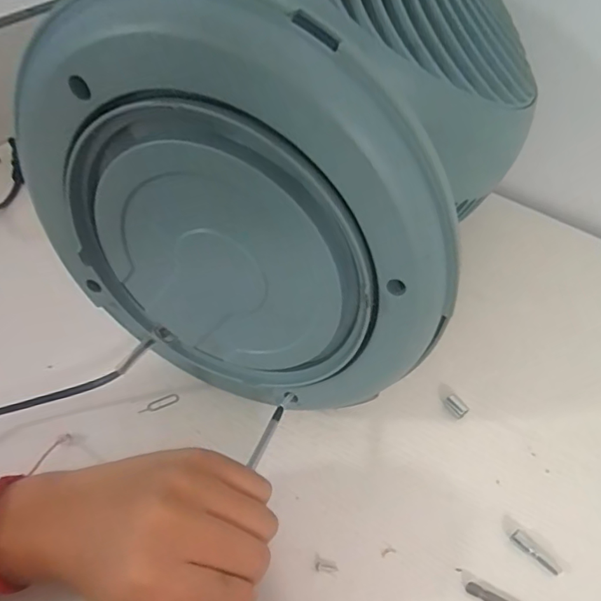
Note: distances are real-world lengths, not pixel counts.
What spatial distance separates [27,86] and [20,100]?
0.035 ft

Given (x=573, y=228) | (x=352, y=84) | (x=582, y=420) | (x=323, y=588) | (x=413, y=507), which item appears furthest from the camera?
(x=573, y=228)

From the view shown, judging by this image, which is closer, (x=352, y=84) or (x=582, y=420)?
(x=352, y=84)

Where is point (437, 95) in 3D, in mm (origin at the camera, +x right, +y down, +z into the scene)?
(81, -114, 302)

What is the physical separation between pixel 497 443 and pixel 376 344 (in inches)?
5.72

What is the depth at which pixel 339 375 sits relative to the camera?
30.6 centimetres

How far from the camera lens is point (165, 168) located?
0.857 feet

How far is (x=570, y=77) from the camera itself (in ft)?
1.448

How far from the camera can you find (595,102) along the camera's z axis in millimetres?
447

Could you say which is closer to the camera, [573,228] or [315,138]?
[315,138]

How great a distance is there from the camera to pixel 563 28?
0.419 meters

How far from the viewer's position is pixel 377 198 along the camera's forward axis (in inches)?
9.16

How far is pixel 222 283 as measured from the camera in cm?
29.4

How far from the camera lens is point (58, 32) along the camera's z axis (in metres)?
0.252

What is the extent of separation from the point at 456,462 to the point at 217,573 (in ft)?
0.620

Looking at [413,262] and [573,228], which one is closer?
[413,262]

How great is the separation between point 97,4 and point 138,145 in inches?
2.07

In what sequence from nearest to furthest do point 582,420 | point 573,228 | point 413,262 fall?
point 413,262 → point 582,420 → point 573,228

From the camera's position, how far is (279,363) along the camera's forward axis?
31.7 centimetres

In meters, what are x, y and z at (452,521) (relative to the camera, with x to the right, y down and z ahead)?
(0.101, 0.148, 0.311)

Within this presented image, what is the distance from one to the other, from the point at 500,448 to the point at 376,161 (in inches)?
9.22

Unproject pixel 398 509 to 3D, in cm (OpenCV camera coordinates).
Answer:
(6.6, 14.1, 31.9)

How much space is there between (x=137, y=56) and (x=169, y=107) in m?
0.021
